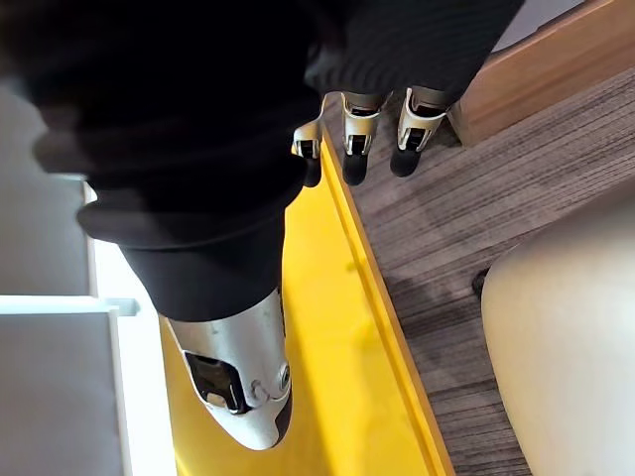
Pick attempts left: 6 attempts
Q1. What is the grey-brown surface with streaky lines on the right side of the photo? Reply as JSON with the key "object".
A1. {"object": "floor"}

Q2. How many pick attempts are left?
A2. 6 attempts

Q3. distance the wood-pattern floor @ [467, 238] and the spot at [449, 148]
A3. 7.6 inches

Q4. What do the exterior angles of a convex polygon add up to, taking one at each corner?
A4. They add up to 360 degrees.

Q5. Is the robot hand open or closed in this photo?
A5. Open, holding nothing

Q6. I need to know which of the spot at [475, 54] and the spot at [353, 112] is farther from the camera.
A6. the spot at [353, 112]

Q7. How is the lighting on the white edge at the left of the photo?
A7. It is very bright and looks washed out.

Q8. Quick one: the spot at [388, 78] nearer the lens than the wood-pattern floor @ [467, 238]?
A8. yes

